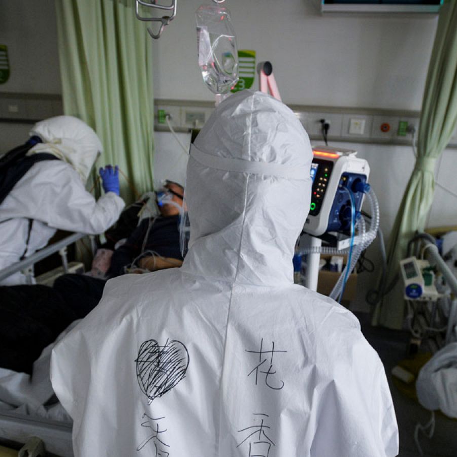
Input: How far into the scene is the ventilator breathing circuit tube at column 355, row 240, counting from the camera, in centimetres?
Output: Its depth is about 135.3 centimetres.
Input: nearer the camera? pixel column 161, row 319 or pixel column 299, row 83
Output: That's pixel column 161, row 319.
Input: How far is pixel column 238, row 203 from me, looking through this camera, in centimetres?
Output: I'd say 81.9 centimetres.
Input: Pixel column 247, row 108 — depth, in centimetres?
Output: It's about 83.6 centimetres away.
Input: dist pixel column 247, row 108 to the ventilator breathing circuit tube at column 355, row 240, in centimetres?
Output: Somewhere around 67.0 centimetres.
